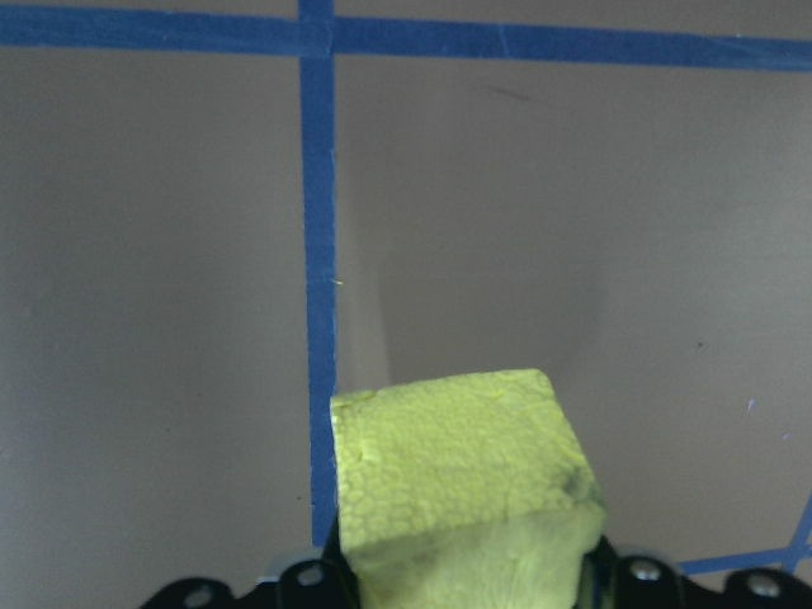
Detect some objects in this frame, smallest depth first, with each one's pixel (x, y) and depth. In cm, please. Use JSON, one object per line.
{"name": "blue tape", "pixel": [114, 32], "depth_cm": 16.3}
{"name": "blue tape", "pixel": [317, 89], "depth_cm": 17.8}
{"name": "blue tape", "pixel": [485, 41], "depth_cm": 18.1}
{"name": "blue tape", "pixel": [761, 558], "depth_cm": 31.2}

